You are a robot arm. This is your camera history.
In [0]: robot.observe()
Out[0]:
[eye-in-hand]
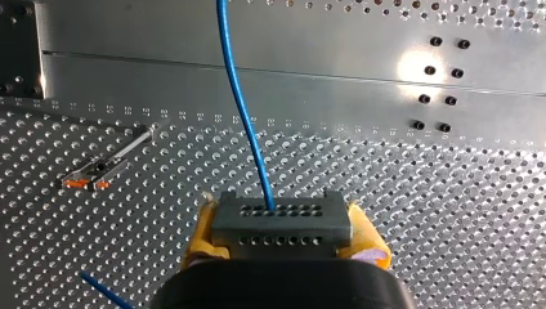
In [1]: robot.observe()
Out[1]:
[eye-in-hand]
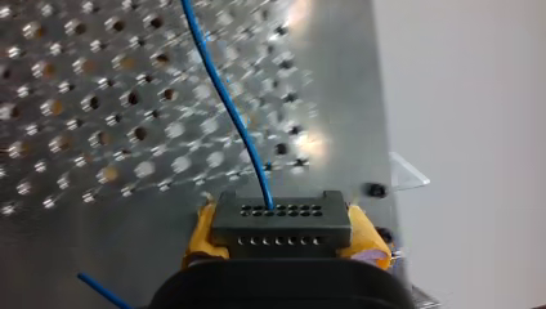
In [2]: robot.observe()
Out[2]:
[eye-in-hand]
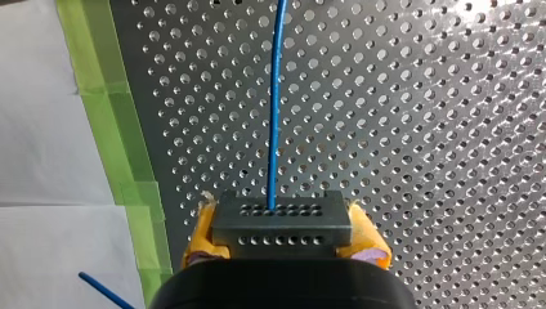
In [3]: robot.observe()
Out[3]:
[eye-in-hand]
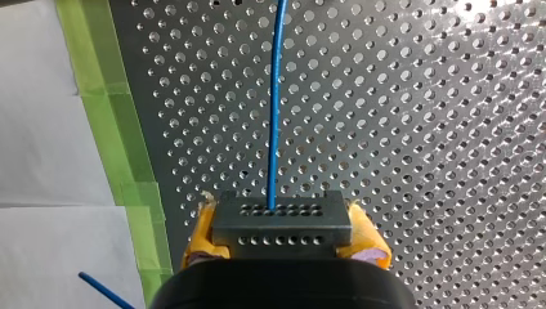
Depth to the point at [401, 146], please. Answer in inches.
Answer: About 14.5 inches
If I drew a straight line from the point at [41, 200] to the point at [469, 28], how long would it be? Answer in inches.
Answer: About 18.0 inches
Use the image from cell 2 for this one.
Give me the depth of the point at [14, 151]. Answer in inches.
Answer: About 16.0 inches
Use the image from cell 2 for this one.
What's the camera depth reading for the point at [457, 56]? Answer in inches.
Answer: About 13.3 inches
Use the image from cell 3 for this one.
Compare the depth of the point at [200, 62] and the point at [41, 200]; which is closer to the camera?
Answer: The point at [200, 62]
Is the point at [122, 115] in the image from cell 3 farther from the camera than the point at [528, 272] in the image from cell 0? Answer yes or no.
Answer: No
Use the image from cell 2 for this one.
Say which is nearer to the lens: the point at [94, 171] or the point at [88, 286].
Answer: The point at [94, 171]
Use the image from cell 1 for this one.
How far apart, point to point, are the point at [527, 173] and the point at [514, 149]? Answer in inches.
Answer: About 0.9 inches
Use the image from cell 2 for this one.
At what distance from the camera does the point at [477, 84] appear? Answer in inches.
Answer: About 13.5 inches
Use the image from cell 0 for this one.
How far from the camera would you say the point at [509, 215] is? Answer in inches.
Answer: About 18.8 inches
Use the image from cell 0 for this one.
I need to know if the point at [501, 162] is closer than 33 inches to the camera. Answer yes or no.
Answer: Yes
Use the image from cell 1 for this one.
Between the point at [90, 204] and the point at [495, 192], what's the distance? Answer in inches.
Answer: About 10.8 inches
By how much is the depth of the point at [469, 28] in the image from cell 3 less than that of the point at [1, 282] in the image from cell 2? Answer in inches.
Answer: 6.2 inches
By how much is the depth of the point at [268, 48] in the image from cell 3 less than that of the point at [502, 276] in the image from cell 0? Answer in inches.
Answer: 6.2 inches
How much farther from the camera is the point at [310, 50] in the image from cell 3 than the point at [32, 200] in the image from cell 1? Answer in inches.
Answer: 5.4 inches
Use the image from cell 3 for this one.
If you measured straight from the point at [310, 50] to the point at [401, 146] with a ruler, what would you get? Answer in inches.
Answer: About 4.9 inches
